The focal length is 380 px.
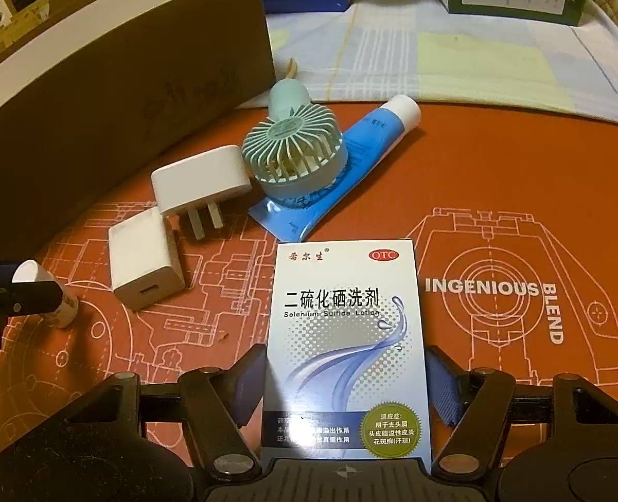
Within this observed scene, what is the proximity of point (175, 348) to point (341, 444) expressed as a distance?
12.2 centimetres

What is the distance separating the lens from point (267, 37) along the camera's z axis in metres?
0.29

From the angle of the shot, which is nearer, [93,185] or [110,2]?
[93,185]

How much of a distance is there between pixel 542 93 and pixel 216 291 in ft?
1.06

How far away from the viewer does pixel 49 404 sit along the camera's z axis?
0.19 meters

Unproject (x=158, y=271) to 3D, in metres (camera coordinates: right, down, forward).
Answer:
(-0.084, 0.011, 0.204)

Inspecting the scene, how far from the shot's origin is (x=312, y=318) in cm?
14.0

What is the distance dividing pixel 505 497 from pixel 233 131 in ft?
1.02

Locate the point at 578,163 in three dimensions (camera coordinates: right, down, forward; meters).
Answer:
(0.206, -0.070, 0.239)

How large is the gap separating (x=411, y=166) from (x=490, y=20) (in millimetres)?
307

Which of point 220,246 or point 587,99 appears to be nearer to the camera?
point 220,246

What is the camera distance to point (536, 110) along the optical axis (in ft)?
0.91

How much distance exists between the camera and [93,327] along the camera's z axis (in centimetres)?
21.6

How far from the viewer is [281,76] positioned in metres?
0.34

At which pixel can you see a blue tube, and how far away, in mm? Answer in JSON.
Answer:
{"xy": [354, 157], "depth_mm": 244}

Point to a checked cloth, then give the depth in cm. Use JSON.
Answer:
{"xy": [476, 54], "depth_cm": 33.1}

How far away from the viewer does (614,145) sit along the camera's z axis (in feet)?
0.81

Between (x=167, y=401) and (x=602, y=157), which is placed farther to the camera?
(x=602, y=157)

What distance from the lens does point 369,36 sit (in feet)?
1.21
